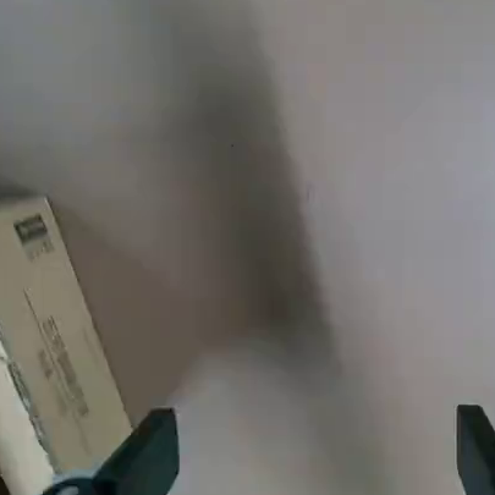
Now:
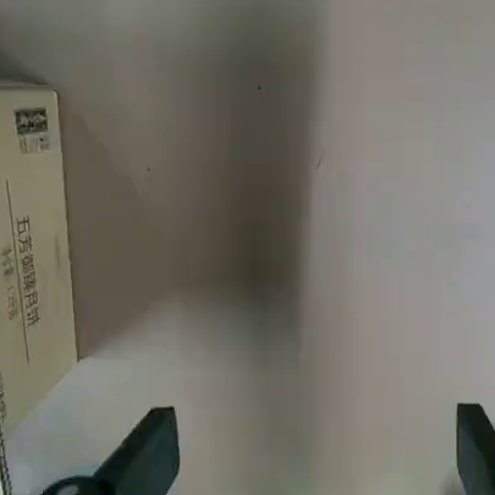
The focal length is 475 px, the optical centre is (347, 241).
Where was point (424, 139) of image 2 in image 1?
[393, 138]
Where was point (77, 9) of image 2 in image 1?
[46, 117]
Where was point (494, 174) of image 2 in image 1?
[468, 150]
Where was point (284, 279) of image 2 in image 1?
[303, 306]
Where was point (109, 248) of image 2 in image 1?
[135, 325]
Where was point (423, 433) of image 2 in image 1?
hidden
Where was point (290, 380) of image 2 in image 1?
[338, 401]
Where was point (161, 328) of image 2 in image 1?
[204, 386]
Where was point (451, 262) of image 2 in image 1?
[454, 244]
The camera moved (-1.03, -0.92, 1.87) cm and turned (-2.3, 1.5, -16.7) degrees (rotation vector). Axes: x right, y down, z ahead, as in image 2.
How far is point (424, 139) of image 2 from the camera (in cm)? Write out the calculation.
Same point in image 1: (393, 138)
Lens distortion: small
Corrected for the turn = (393, 138) rotated by (2.3, -1.5, 16.7) degrees = (412, 134)
Disparity in x = 412 - 424 = -12 px
Pixels from centre = 412 - 347 = 65 px
Depth = (focal length · move right - pixels from centre · move ahead) / disparity = (475 · (-1.03) - 65 · 1.87) / (-12) = (-489.25 - 121.55) / (-12) = -610.8 / (-12) = 50.9 cm
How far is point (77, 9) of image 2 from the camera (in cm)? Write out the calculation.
Same point in image 1: (46, 117)
Lens distortion: small
Corrected for the turn = (46, 117) rotated by (2.3, -1.5, 16.7) degrees = (77, 8)
Disparity in y = 8 - 9 = -1 px, too small to triangulate
Depth ≈ 47.4 cm
